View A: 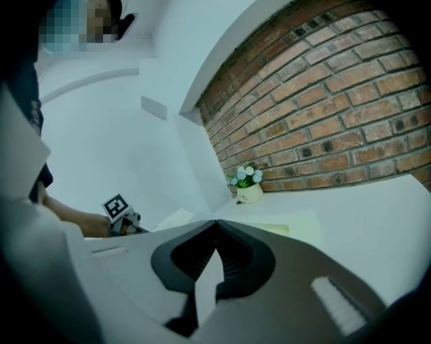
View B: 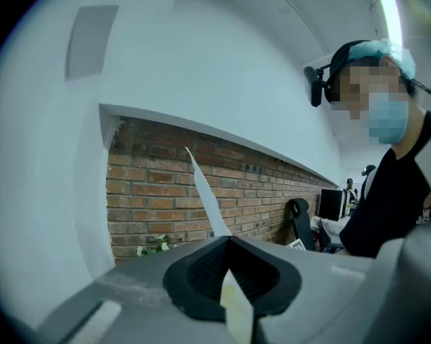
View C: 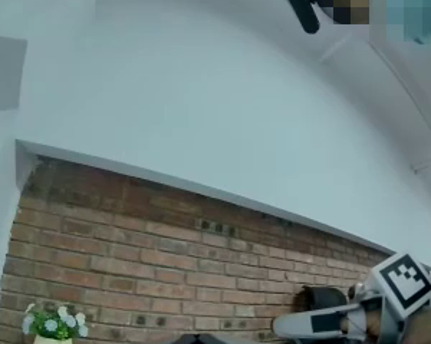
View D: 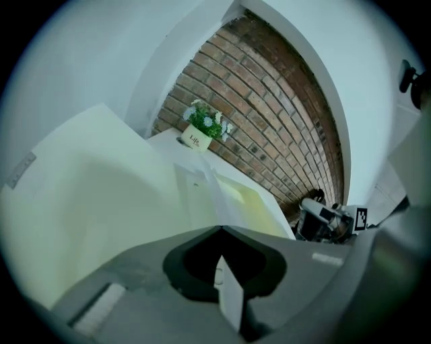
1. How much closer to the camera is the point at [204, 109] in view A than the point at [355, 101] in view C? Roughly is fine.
140 centimetres
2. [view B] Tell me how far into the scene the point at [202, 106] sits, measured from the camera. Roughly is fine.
approximately 42 centimetres
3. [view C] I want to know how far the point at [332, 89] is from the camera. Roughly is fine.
approximately 180 centimetres
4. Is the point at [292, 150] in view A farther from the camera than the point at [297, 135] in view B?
no
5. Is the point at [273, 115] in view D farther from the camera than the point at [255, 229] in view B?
no
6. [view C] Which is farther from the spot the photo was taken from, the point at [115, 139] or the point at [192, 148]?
the point at [192, 148]
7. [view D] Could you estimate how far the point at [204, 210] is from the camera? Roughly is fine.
approximately 22 centimetres
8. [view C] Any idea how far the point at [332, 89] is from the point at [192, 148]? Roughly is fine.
approximately 159 centimetres
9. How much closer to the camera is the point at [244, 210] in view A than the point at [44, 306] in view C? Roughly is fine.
6 centimetres
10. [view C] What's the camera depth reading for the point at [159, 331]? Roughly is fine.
approximately 62 centimetres
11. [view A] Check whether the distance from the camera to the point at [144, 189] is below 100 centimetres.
yes
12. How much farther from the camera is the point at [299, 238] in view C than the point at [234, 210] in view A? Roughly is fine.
67 centimetres
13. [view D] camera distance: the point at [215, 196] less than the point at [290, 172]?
yes
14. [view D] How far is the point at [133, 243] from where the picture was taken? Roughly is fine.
approximately 9 centimetres
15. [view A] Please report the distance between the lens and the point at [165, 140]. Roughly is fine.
approximately 68 centimetres
